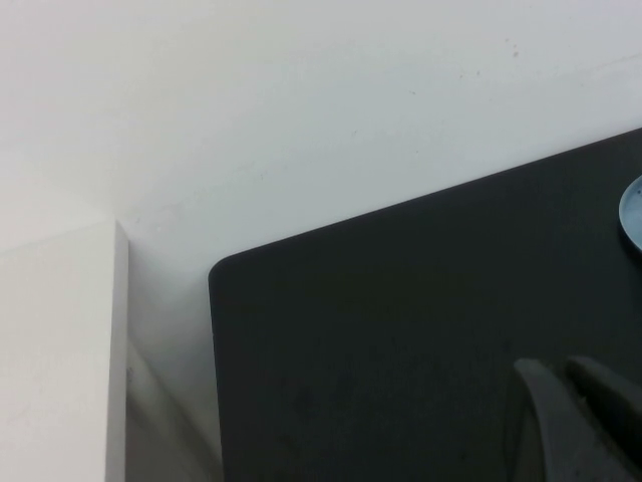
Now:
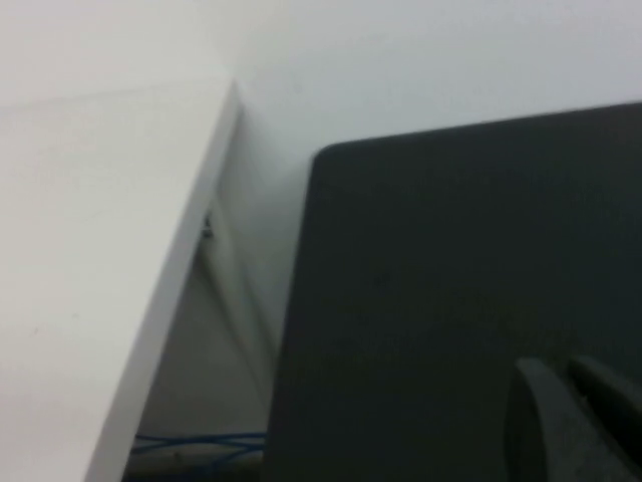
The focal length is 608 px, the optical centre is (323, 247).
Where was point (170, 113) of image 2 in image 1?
[61, 271]
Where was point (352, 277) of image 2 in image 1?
[272, 402]
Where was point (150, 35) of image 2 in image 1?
[25, 199]
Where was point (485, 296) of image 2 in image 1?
[389, 400]
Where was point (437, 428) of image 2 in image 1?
out of view
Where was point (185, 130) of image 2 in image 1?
[81, 289]
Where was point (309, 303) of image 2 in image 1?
[239, 439]
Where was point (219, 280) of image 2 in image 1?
[136, 398]
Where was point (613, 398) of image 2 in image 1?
on the gripper
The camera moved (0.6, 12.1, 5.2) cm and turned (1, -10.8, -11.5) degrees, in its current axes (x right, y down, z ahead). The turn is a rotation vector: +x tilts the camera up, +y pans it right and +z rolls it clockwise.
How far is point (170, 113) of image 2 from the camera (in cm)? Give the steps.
In image 1: (61, 271)
Lens distortion: small
Without the rotation = (61, 271) rotated by (-1, 10.8, 11.5) degrees = (187, 241)
Parallax in y = 241 − 113 = 128 px
Pixels from centre = 241 − 247 = -6 px
Depth = (focal length × move down − pixels from centre × move ahead) ÷ parallax = (608 × 12.1 − (-6) × 5.2) ÷ 128 = (7356.8 − (-31.2)) ÷ 128 = 7388 ÷ 128 = 57.7 cm
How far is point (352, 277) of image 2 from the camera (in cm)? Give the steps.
In image 1: (272, 402)
Lens distortion: small
Without the rotation = (272, 402) rotated by (-1, 10.8, 11.5) degrees = (355, 411)
Parallax in y = 411 − 277 = 134 px
Pixels from centre = 411 − 247 = 164 px
Depth = (focal length × move down − pixels from centre × move ahead) ÷ parallax = (608 × 12.1 − 164 × 5.2) ÷ 134 = (7356.8 − 852.8) ÷ 134 = 6504 ÷ 134 = 48.5 cm
